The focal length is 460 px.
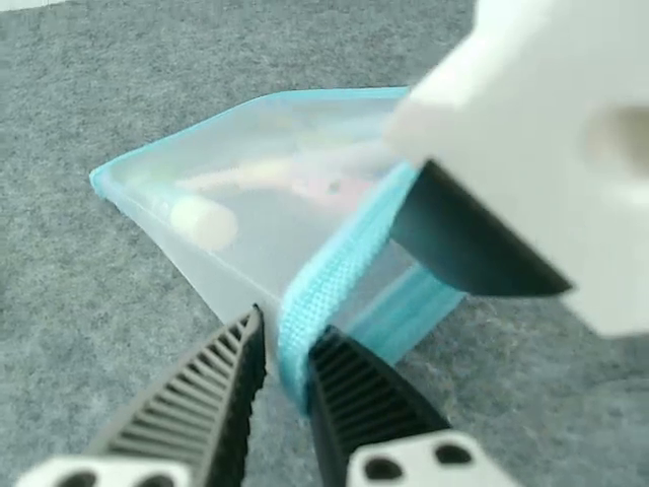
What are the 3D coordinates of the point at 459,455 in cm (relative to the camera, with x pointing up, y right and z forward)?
(-3.5, 2.3, 7.6)

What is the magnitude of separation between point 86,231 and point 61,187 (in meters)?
0.04

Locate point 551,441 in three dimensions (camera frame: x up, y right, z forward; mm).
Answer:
(-86, 100, 201)

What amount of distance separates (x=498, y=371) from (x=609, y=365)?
53mm

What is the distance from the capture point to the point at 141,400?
0.09m

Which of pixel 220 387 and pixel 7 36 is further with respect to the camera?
pixel 7 36

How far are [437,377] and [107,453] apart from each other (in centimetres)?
16.5

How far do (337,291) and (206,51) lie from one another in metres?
0.26

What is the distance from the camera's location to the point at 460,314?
22.9 cm

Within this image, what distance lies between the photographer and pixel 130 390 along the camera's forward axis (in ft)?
0.66

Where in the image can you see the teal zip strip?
[335,274]

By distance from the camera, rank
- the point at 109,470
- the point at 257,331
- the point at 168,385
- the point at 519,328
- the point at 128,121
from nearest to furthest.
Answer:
the point at 109,470, the point at 168,385, the point at 257,331, the point at 519,328, the point at 128,121

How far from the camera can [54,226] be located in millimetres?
244

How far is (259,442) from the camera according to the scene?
193 millimetres

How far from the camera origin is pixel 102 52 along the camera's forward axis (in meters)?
0.31

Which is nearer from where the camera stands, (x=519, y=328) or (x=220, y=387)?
(x=220, y=387)

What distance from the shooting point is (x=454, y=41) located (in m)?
0.32

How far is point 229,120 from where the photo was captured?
0.809 ft
